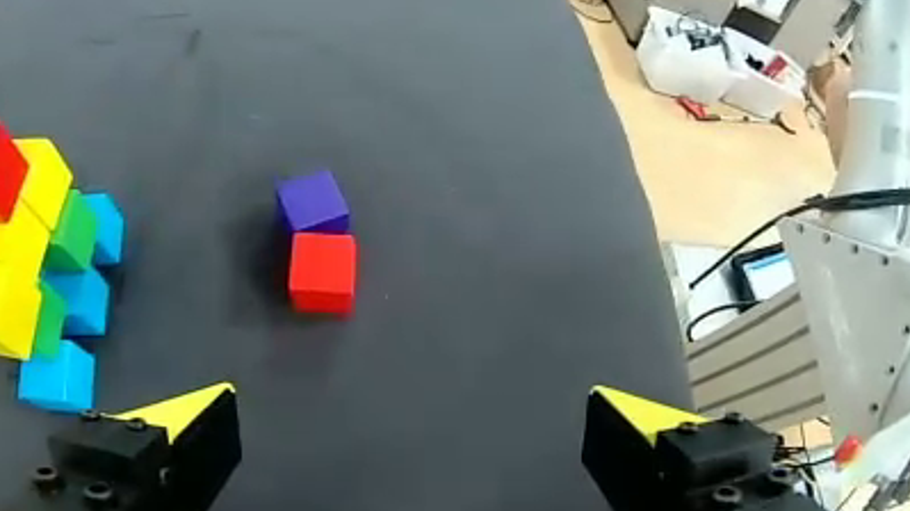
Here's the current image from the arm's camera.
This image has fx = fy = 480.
> Can you see whether the purple cube at 313,206 or the yellow cube at 51,179 is farther from the camera?
The purple cube.
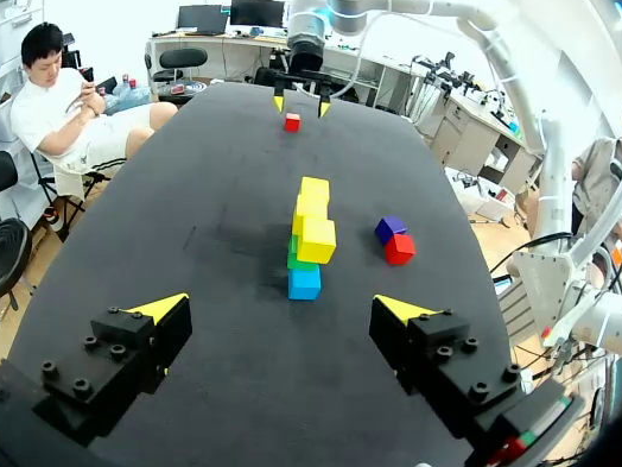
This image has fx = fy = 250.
> Can you see whether the yellow cube at 317,243 or the red cube at 401,248 is farther from the camera?
The red cube.
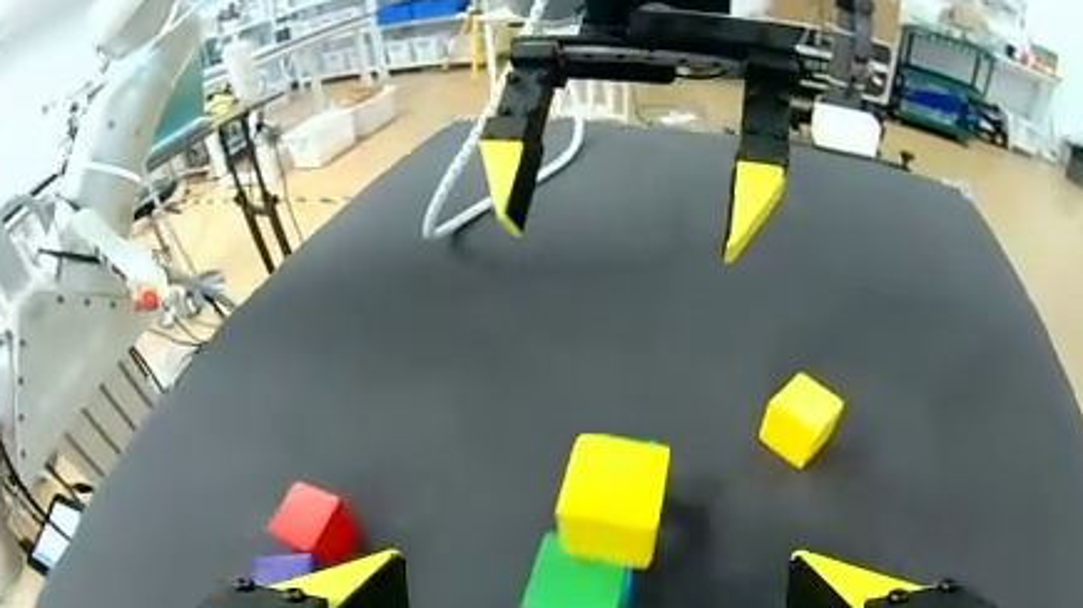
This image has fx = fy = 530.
> Can you see whether the yellow cube at 613,487 or the red cube at 314,524 is farther from the camera?
The red cube.
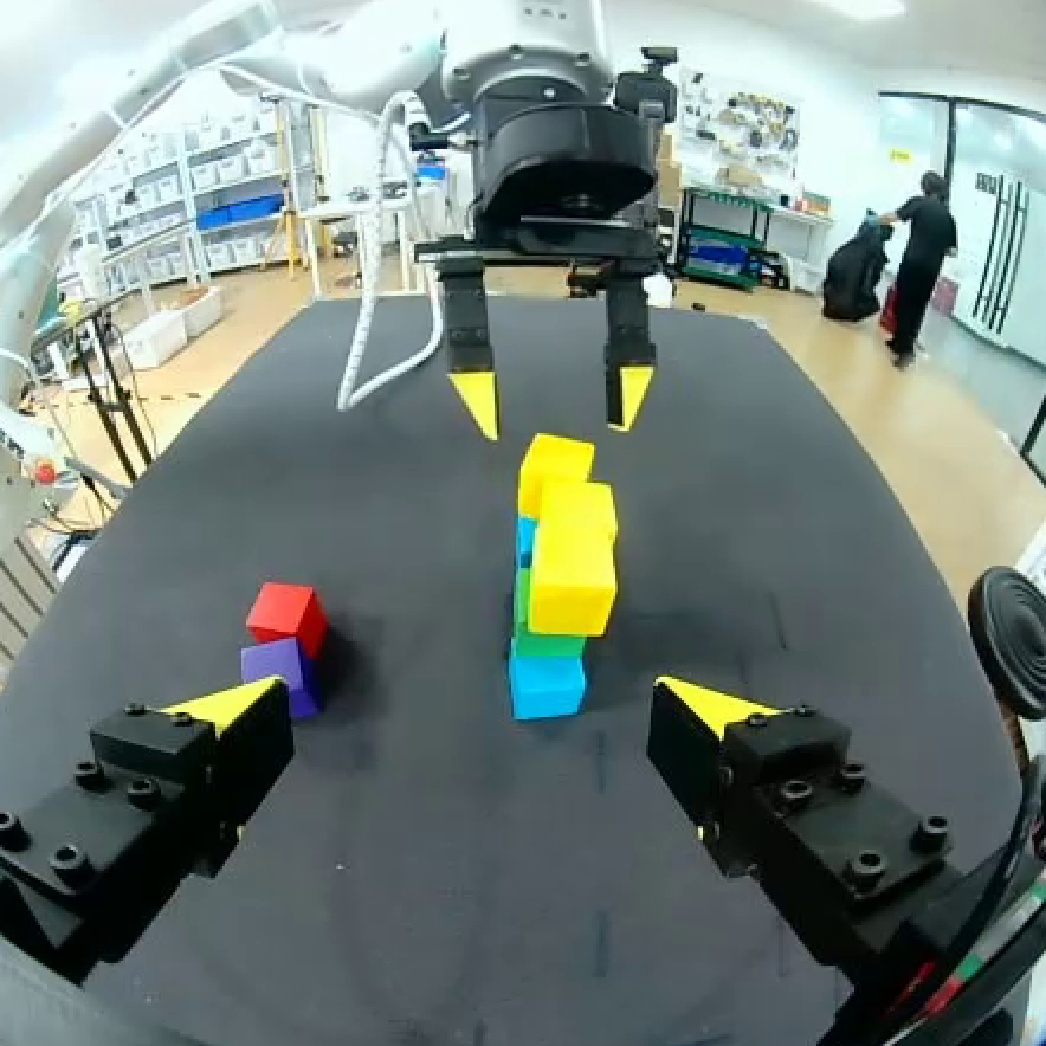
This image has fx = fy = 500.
> Can you see whether the yellow cube at 571,564 or the purple cube at 275,659 is farther from the camera?
The purple cube.
